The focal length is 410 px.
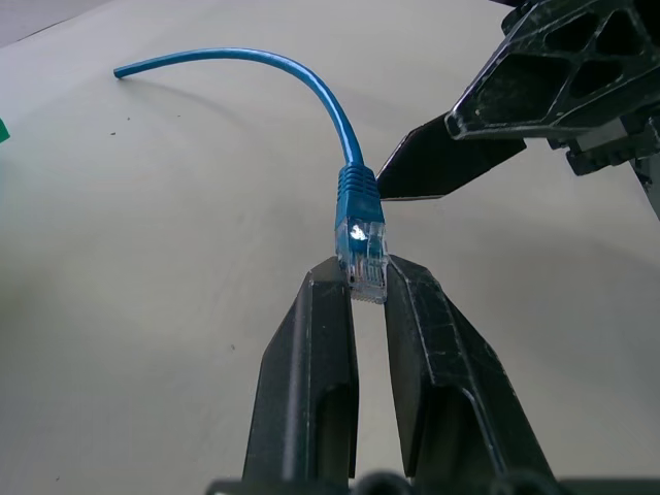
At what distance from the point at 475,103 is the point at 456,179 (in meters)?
0.053

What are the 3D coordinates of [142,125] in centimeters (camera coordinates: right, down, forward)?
(-10.4, -6.9, 22.4)

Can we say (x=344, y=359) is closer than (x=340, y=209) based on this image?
Yes

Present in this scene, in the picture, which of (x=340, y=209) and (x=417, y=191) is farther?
(x=417, y=191)

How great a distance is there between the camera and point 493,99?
9.2 cm

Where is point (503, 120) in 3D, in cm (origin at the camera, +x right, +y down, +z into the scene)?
(4.1, -3.0, 9.5)

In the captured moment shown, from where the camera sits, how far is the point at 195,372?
0.450 ft

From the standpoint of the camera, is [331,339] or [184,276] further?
[184,276]

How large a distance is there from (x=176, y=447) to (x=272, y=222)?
10.2 centimetres

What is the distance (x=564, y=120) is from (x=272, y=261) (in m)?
0.119

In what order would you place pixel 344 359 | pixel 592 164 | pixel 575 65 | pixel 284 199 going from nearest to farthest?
pixel 344 359 < pixel 575 65 < pixel 592 164 < pixel 284 199

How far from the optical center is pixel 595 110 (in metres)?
0.090

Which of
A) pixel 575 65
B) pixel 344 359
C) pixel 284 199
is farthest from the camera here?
pixel 284 199

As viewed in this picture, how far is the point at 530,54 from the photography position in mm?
88

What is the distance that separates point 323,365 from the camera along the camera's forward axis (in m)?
0.062

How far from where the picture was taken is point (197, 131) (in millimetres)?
228

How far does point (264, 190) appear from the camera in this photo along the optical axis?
0.204 m

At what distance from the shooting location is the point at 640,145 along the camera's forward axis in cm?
10.6

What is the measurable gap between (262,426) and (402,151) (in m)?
0.109

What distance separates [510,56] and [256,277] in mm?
119

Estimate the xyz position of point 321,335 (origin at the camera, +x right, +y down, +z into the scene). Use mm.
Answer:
(-1, 14, 66)

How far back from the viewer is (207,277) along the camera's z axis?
0.164m
